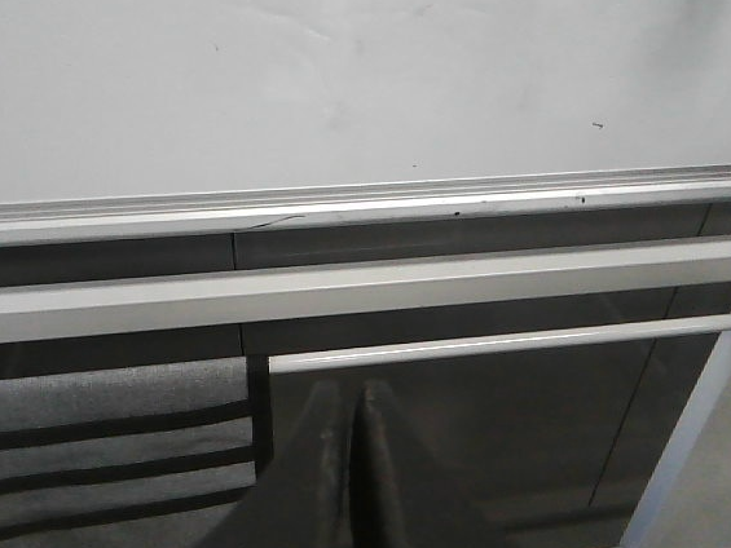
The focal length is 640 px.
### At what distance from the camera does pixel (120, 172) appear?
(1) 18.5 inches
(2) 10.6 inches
2

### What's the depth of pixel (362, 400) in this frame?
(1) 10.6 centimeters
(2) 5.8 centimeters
1

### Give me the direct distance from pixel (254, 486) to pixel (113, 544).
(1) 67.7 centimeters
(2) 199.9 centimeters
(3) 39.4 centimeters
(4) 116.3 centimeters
3

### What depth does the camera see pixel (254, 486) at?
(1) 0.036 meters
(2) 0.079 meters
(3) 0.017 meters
2

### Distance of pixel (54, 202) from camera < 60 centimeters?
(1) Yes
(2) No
1

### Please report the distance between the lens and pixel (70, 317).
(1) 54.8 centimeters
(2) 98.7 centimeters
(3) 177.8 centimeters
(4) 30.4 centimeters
4

